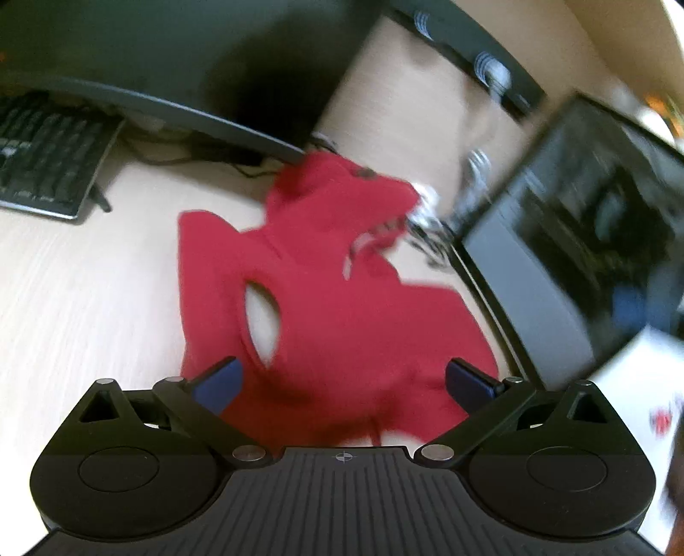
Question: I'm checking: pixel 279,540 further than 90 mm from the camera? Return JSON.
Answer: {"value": false}

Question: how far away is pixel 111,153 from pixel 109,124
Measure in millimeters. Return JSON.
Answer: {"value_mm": 68}

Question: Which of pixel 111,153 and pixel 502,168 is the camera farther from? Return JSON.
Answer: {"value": "pixel 502,168"}

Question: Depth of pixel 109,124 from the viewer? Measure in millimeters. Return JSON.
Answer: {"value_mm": 233}

